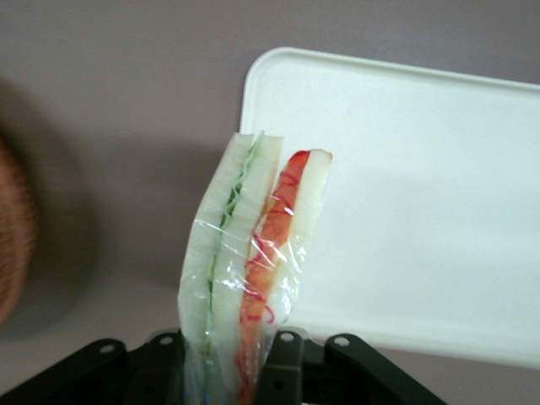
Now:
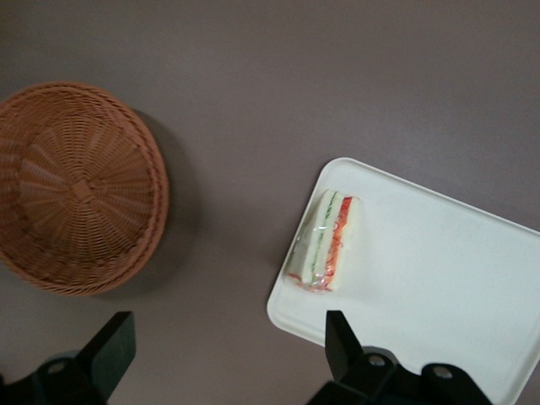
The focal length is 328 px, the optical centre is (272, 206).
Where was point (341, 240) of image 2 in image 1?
[302, 182]
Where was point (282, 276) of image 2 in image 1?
hidden
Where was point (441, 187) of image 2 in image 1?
[442, 61]
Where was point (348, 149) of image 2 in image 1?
[282, 35]
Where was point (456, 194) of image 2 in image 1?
[468, 67]
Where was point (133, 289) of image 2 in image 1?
[39, 319]
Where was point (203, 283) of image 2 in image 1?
[129, 288]
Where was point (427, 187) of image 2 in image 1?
[419, 67]
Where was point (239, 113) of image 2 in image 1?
[92, 17]
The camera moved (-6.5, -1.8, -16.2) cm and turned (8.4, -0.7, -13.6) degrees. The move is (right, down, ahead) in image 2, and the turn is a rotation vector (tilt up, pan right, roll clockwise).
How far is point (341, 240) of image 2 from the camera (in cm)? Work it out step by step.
Same point in image 1: (302, 182)
Lens distortion: small
With the camera's turn undone = (302, 182) rotated by (-8.4, 0.7, 13.6) degrees = (305, 238)
Shift in x = 305 - 341 = -36 px
Pixels from centre = 305 - 272 = 33 px
Depth = (focal length * move right - pixels from centre * move ahead) / shift = (328 * (-6.5) - 33 * (-16.2)) / (-36) = (-2132 - (-534.6)) / (-36) = -1597.4 / (-36) = 44.4 cm
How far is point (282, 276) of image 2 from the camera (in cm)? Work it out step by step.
Same point in image 1: hidden, so can't triangulate
Estimated depth ≈ 47.7 cm
